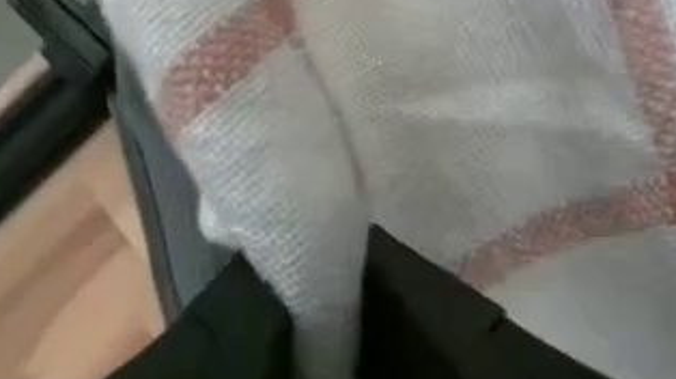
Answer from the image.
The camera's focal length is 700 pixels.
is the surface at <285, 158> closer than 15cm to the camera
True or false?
true
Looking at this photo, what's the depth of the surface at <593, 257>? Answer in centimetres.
12.6
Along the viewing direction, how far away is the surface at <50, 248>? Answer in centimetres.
22.3
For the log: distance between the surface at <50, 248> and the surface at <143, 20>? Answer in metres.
0.162
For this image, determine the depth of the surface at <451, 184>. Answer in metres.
0.121
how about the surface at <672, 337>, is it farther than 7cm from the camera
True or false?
true
